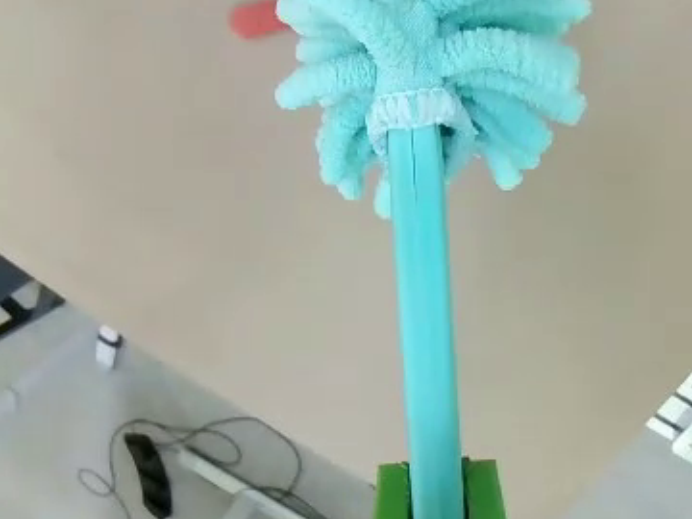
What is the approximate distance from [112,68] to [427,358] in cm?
40.6

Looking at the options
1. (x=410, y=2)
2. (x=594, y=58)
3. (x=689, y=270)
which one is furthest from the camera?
(x=689, y=270)

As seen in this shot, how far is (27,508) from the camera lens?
2.677m

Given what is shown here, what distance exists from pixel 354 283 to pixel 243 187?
0.097 metres

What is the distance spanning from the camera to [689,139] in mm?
339

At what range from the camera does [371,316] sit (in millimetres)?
463

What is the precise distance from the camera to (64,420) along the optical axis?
7.277ft

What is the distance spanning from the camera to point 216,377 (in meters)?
0.545

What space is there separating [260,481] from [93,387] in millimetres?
605

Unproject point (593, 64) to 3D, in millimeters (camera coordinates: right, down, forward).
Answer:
(128, -104, 343)

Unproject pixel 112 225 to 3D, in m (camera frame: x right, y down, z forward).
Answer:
(-0.178, -0.027, 0.513)

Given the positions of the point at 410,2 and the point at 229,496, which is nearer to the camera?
the point at 410,2

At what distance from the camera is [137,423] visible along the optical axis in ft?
6.765

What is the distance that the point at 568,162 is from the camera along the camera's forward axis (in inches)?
14.62

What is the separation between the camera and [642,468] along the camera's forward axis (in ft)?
4.756

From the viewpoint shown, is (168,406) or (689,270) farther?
(168,406)

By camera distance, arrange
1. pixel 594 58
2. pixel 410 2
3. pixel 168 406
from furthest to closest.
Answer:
pixel 168 406
pixel 594 58
pixel 410 2

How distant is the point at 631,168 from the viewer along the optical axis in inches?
14.12

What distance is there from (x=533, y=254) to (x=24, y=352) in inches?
82.98

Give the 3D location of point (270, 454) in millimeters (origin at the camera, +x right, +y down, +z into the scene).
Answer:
(-217, 542, 1895)

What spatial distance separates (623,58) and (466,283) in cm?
16.8

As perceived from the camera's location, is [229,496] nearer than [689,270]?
No

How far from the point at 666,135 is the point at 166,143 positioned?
1.038 feet
